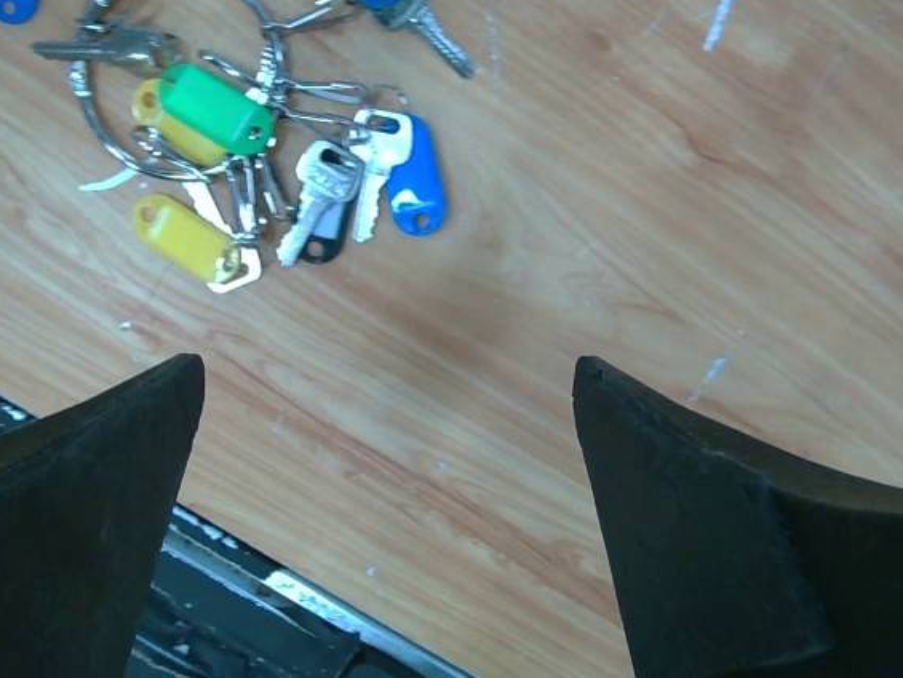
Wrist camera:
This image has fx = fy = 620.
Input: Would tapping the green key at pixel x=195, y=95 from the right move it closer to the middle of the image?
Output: no
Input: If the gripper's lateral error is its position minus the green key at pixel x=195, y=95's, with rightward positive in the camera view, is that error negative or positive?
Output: positive
